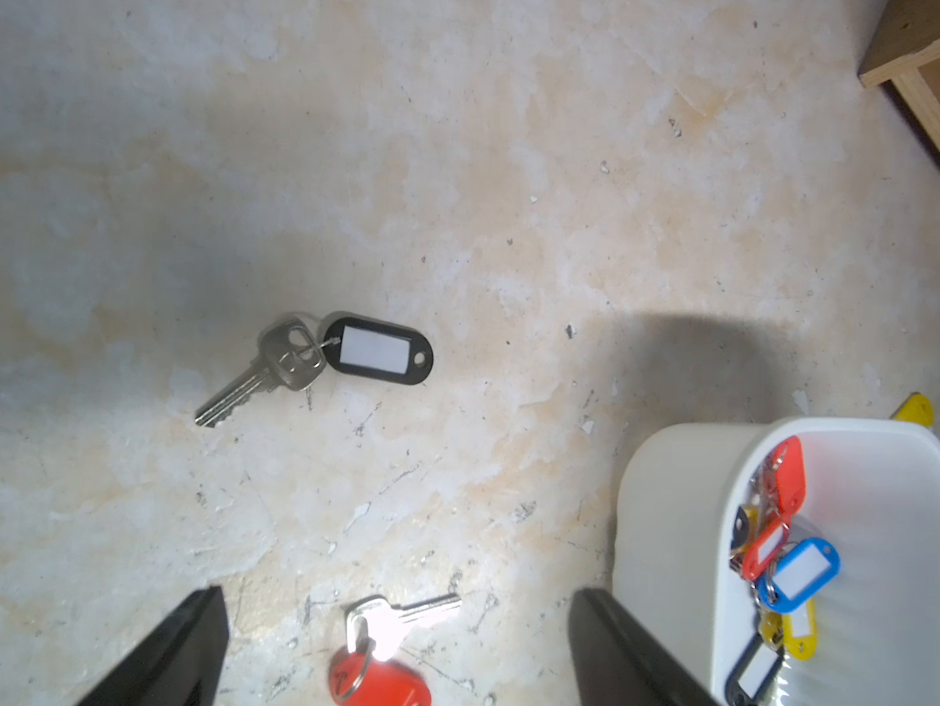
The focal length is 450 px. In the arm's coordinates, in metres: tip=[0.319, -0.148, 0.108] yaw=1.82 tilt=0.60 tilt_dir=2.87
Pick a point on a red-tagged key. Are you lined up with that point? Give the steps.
Red-tagged key: pixel (390, 698)
Going straight down, the gripper lands at: (340, 497)
Error right in the image ≈ 0.022 m
Error up in the image ≈ -0.081 m
Image right, in the arm's axes = (cos(yaw), sin(yaw)) = (cos(1.82), sin(1.82)) = (-0.247, 0.969)
Image up, in the arm's axes = (-sin(yaw), cos(yaw)) = (-0.969, -0.247)
Move = error right × image right + error up × image up = 0.022 × (-0.247, 0.969) + (-0.081) × (-0.969, -0.247) = (0.073, 0.041) m
Goal = tip + move = (0.319, -0.148) + (0.073, 0.041) = (0.392, -0.107) m
Distance to move = √(0.073² + 0.041²) = 0.084 m
Lined up (within 0.02 m)? 0.084 ≥ 0.02, so no
